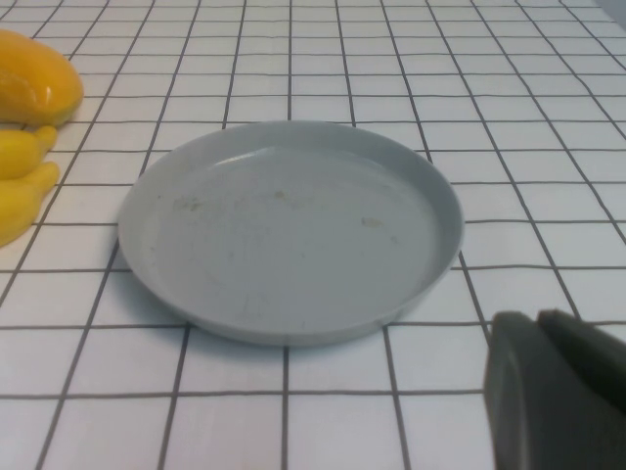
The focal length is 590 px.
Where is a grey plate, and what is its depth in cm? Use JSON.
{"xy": [298, 234], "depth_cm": 35.2}
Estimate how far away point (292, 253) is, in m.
0.340
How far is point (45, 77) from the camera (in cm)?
42.0
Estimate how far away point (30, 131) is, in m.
0.437
